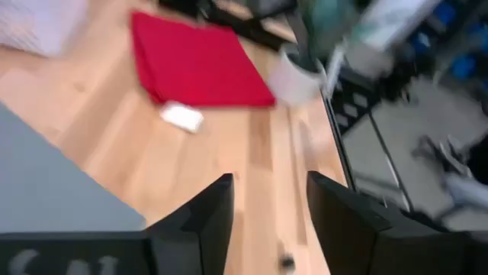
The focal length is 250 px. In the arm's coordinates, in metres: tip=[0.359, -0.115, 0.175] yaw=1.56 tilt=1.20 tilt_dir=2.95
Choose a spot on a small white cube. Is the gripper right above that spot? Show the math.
Small white cube: pixel (181, 117)
Where the gripper would land: below the image
Error right in the image ≈ -0.037 m
Error up in the image ≈ 0.209 m
Image right, in the arm's axes = (cos(yaw), sin(yaw)) = (cos(1.56), sin(1.56)) = (0.011, 1.000)
Image up, in the arm's axes = (-sin(yaw), cos(yaw)) = (-1.000, 0.011)
Move = error right * image right + error up * image up = -0.037 * (0.011, 1.000) + 0.209 * (-1.000, 0.011) = (-0.209, -0.035) m
New position = tip + move = (0.359, -0.115) + (-0.209, -0.035) = (0.150, -0.150) m
Length of the move = sqrt((-0.209)^2 + (-0.035)^2) = 0.212 m
Lined up (within 0.02 m)? 0.212 >= 0.02, so no
